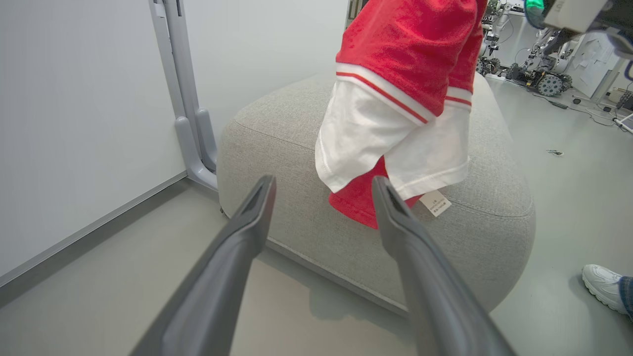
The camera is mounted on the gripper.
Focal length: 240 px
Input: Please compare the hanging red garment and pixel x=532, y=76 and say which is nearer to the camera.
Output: the hanging red garment
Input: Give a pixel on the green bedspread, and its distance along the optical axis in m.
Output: green bedspread not found
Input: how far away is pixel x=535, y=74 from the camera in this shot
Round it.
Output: ~2.36 m
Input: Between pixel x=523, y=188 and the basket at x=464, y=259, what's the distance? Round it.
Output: can't see any basket
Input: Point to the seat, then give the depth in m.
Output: x=277, y=129, 0.41 m
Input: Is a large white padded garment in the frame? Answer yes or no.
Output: no
